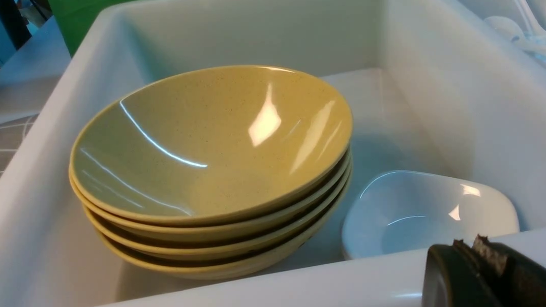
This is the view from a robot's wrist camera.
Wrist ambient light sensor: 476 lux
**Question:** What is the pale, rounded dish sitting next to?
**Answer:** It is next to a stack of yellowish bowls.

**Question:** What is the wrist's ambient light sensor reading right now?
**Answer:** 476 lux

**Question:** Find the depth of the white dish at column 426, row 212.
**Answer:** 15.6 inches.

**Question:** I'd like the distance from the camera to the bowls at column 213, row 161.
**Answer:** 18.3 inches.

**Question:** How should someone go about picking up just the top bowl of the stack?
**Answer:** Grip it gently by its rim and lift slowly so the nested bowls below don't come along.

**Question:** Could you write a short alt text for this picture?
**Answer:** A stack of mustard-yellow bowls and a pale dish sit inside a white bin.

